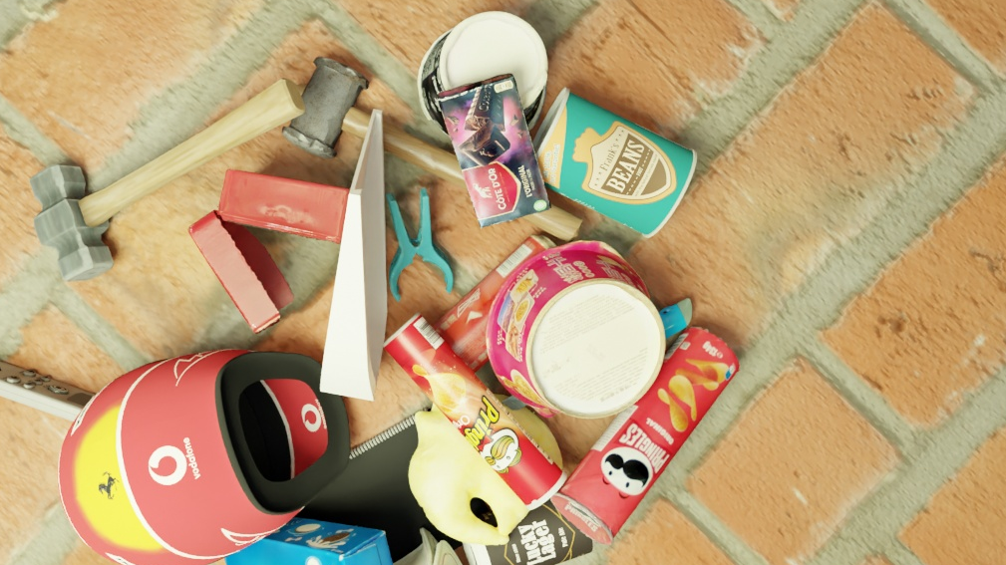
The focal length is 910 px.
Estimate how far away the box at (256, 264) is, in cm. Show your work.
Opposite edges: (348, 190), (246, 322)
Real size ≈ 16.6 cm
Size in pixels = √((348 - 246)² + (322 - 190)²) = 167 px
Depth = focal length · real size / size in pixels = 910 · 16.6 / 167 = 90.5 cm
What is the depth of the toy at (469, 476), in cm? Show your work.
Opposite edges: (408, 468), (563, 468)
Real size ≈ 16.0 cm
Size in pixels = 563 - 408 = 155 px
Depth = focal length · real size / size in pixels = 910 · 16.0 / 155 = 93.9 cm
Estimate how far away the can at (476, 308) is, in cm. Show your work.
Opposite edges: (555, 244), (452, 347)
Real size ≈ 15.2 cm
Size in pixels = √((555 - 452)² + (347 - 244)²) = 146 px
Depth = focal length · real size / size in pixels = 910 · 15.2 / 146 = 94.7 cm
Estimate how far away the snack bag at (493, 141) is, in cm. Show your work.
Opposite edges: (473, 83), (512, 220)
Real size ≈ 13.8 cm
Size in pixels = √((512 - 473)² + (220 - 83)²) = 142 px
Depth = focal length · real size / size in pixels = 910 · 13.8 / 142 = 88.4 cm
